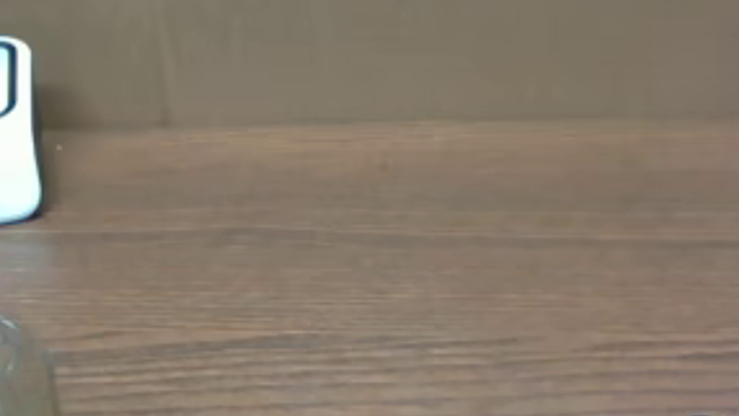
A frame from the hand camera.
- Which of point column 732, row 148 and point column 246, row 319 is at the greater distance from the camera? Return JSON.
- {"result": "point column 732, row 148"}
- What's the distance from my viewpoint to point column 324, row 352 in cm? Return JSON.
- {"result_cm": 40}
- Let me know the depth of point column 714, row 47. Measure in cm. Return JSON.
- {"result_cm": 60}
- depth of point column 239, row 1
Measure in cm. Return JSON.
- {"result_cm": 60}
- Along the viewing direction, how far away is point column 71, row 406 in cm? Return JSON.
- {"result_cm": 37}
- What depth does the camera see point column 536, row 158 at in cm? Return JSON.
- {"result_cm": 58}
